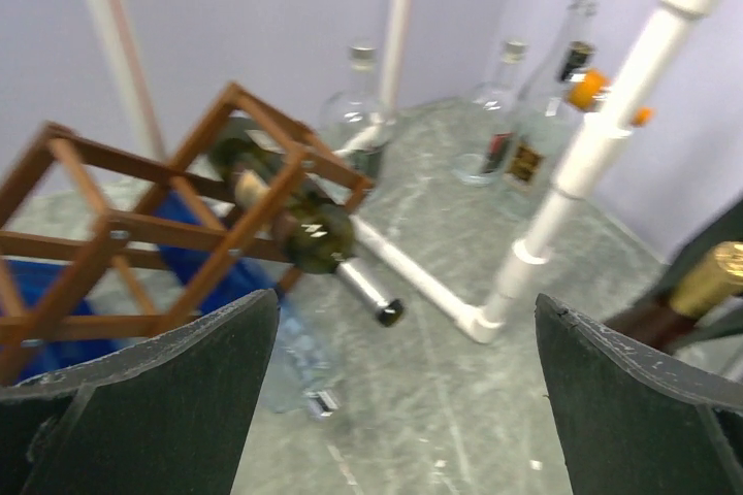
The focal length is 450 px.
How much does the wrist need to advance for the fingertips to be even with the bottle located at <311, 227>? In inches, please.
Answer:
7.7 inches
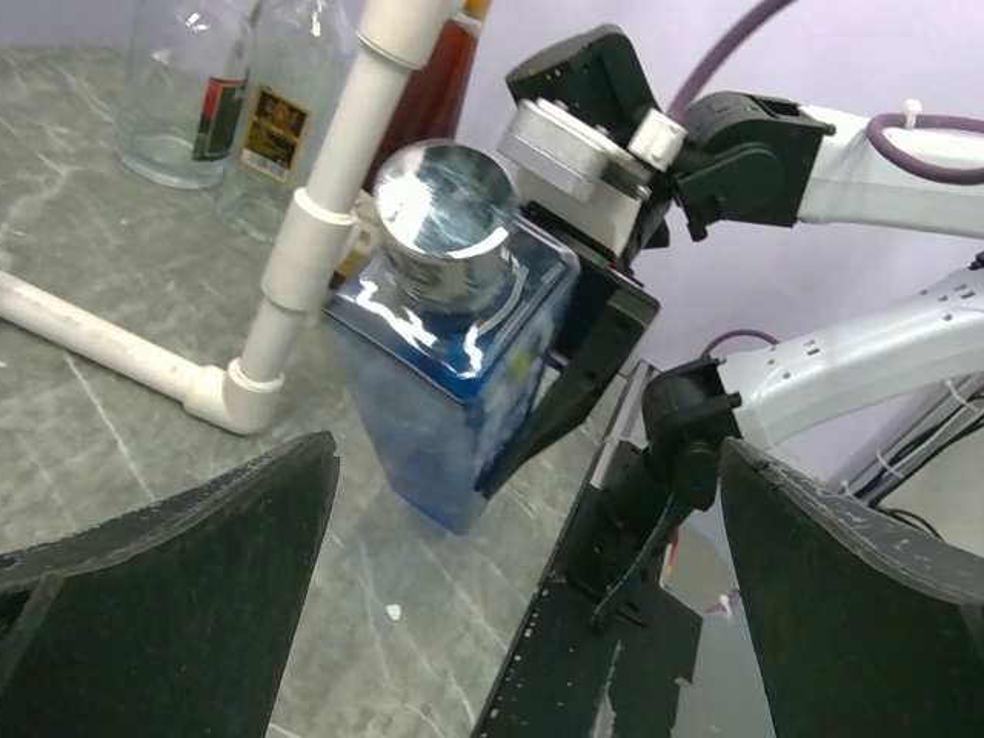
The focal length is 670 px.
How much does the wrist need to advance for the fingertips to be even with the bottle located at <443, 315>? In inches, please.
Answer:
1.7 inches
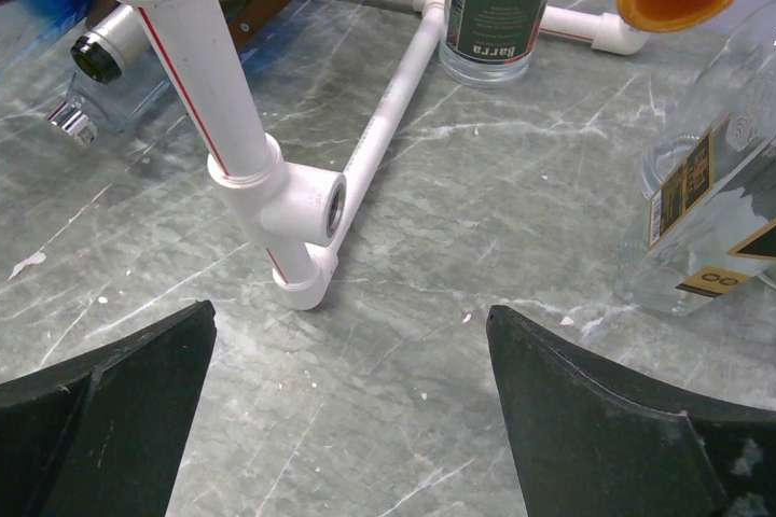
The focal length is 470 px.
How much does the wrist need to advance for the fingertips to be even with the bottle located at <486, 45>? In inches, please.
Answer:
13.2 inches
